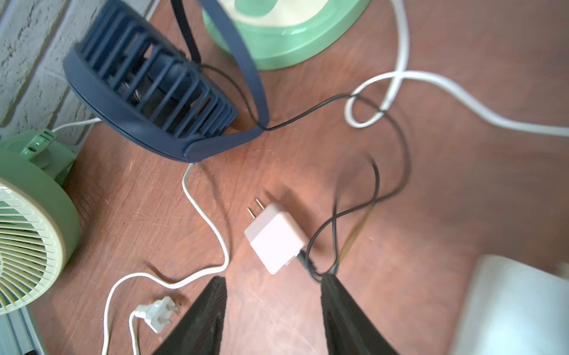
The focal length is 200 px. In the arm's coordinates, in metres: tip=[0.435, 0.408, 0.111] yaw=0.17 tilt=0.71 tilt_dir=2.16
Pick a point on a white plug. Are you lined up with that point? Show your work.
White plug: pixel (157, 312)
Spot straight below the gripper: (314, 253)
Gap right in the image ≈ -0.164 m
Gap up in the image ≈ -0.064 m
Image right, in the arm's axes = (cos(yaw), sin(yaw)) = (cos(0.17), sin(0.17)) = (0.986, 0.169)
Image up, in the arm's axes = (-sin(yaw), cos(yaw)) = (-0.169, 0.986)
Move = gap right · image right + gap up · image up = -0.164 · (0.986, 0.169) + (-0.064) · (-0.169, 0.986) = (-0.151, -0.091) m
Goal = tip + move = (0.435, 0.408) + (-0.151, -0.091) = (0.284, 0.317) m
Length of the move = √((-0.151)² + (-0.091)²) = 0.176 m
Lined up (within 0.02 m)? 0.176 ≥ 0.02, so no
